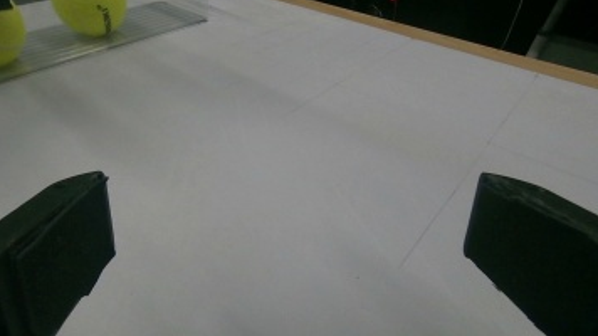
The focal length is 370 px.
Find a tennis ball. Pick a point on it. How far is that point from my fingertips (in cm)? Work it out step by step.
Where the fingertips would meet: at (286, 202), depth ≈ 11.2 cm
Tennis ball: at (89, 2), depth ≈ 31.4 cm
Ahead = object depth − fingertip depth = 31.4 − 11.2 = 20.2 cm
Right of the fingertips ≈ -15.4 cm
Down from the fingertips ≈ -15.9 cm
Distance = √(ahead² + right² + down²) = √(20.2² + (-15.4)² + (-15.9)²) = 30.0 cm
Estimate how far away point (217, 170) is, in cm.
21.3
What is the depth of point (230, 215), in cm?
18.5
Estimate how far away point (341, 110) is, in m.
0.269
